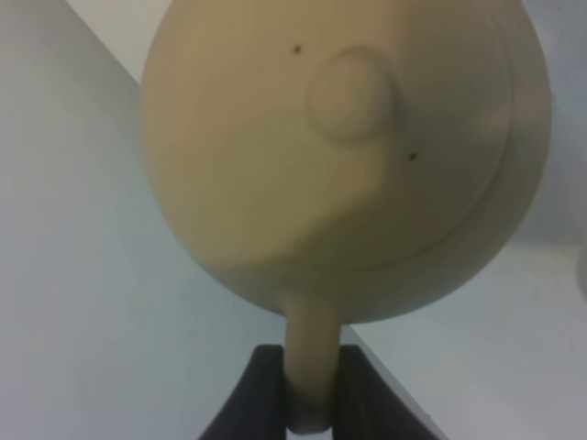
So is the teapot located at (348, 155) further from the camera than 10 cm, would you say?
no
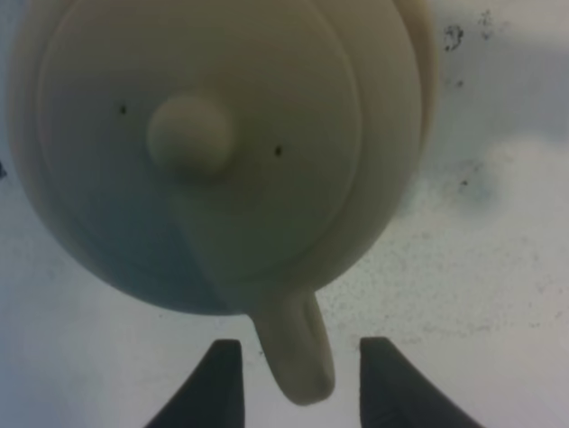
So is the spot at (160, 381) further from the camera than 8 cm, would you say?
yes
